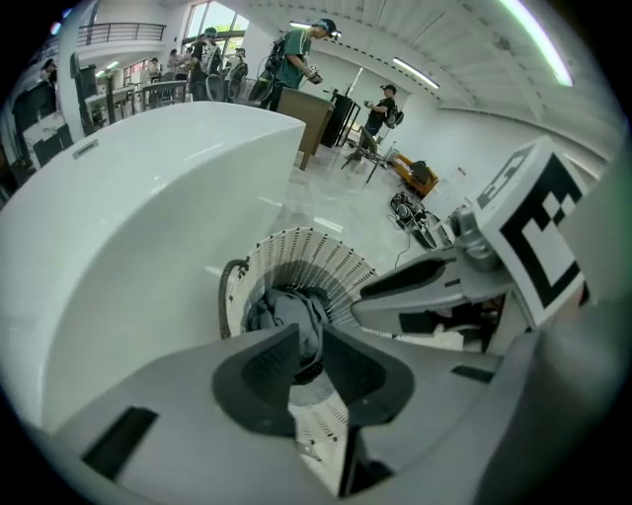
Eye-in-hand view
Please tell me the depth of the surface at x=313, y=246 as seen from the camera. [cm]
Somewhere near 43.3cm.

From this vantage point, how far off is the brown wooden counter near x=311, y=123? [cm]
The brown wooden counter near x=311, y=123 sits about 113.5cm away.

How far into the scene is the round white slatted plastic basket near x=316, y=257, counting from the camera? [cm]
About 46.2cm.

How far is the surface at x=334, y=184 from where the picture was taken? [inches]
The surface at x=334, y=184 sits about 61.1in away.

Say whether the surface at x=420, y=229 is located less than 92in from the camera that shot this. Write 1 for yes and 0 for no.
1

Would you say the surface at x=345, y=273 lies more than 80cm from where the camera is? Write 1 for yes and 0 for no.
0

